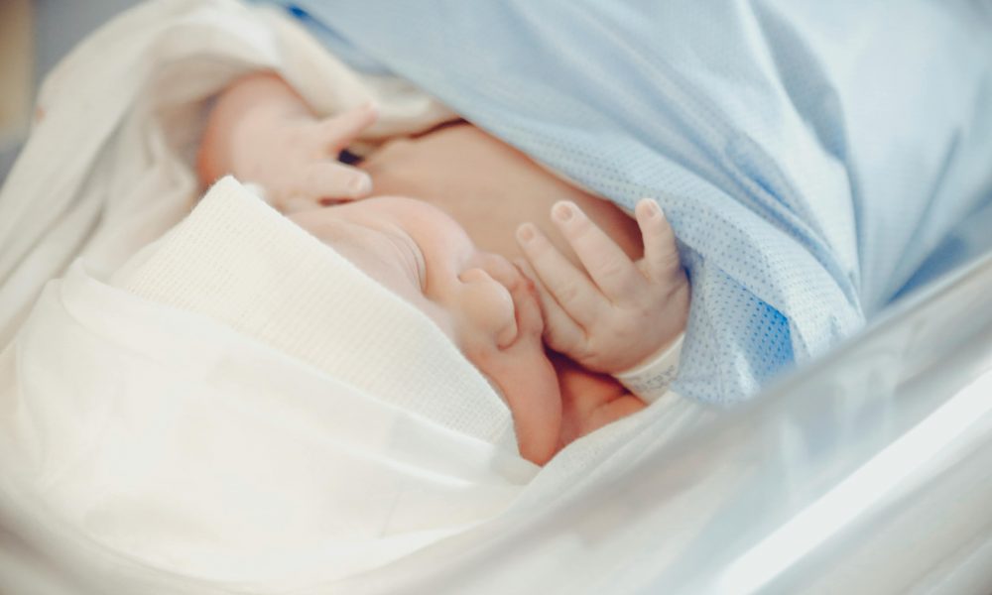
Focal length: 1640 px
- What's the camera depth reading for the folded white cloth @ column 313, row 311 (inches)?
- About 18.9 inches
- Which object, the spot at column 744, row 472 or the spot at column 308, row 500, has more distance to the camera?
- The spot at column 308, row 500
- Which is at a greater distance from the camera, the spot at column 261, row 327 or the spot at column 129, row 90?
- The spot at column 129, row 90
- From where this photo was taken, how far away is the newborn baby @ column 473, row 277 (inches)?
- About 20.9 inches
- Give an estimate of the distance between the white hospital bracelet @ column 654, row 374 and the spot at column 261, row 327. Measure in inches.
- About 6.0 inches
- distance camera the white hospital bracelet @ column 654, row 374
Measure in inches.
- About 22.2 inches
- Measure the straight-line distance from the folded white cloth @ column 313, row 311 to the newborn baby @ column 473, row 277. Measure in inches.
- About 2.7 inches
